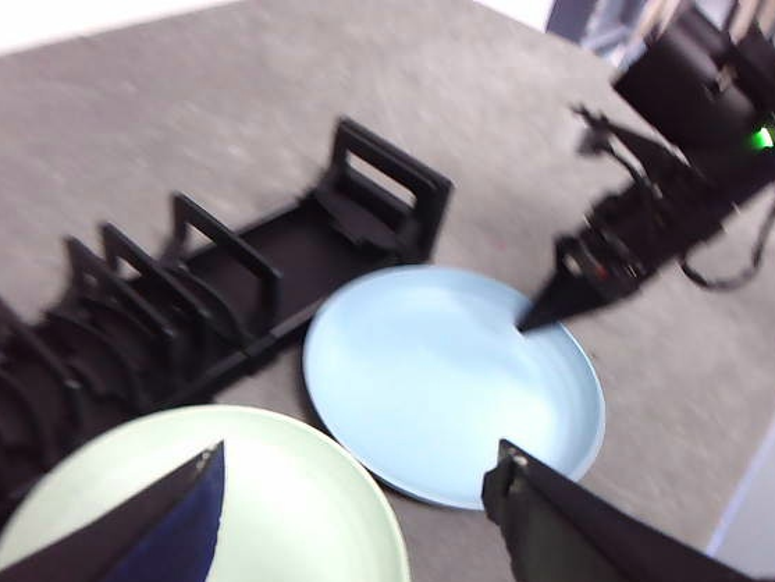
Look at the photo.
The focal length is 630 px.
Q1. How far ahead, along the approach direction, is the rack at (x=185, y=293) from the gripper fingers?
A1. about 24.9 centimeters

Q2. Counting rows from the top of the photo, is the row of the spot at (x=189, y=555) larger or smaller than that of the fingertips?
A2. larger

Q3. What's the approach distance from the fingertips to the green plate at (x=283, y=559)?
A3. about 16.6 centimeters

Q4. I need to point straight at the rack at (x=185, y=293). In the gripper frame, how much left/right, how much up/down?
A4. left by 10.5 centimeters, then down by 3.7 centimeters

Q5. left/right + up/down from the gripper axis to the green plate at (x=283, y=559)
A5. left by 4.3 centimeters, then down by 16.4 centimeters

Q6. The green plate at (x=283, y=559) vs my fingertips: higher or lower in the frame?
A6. lower

